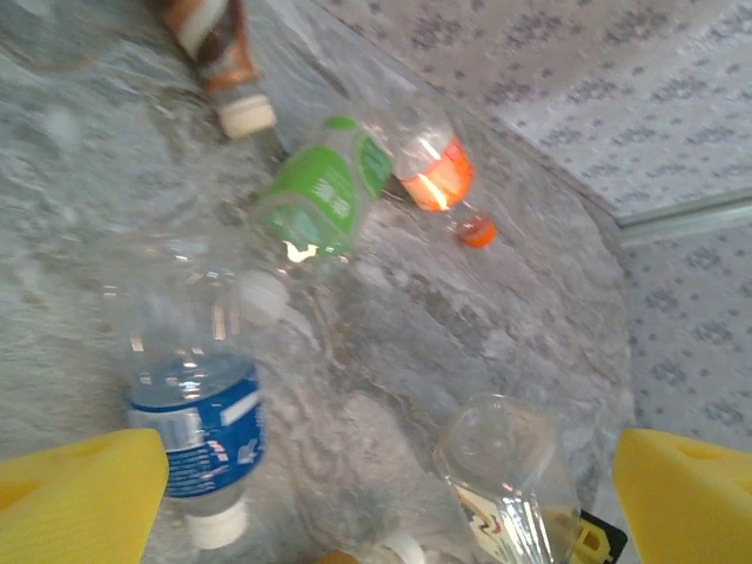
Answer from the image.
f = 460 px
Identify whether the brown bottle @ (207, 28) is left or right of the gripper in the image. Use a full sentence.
The brown bottle @ (207, 28) lies to the gripper's left.
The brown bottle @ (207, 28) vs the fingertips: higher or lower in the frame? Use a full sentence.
In the frame, the brown bottle @ (207, 28) appears higher than the fingertips.
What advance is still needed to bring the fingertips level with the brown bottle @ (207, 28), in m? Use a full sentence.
The gripper's remaining advance to be level with the brown bottle @ (207, 28) is 0.222 metres.
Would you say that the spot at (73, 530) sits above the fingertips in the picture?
No.
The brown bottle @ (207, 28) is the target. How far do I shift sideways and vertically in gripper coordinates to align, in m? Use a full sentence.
To line the gripper up with the brown bottle @ (207, 28) in its own frame, it should move 0.102 metres to the left and 0.090 metres up.
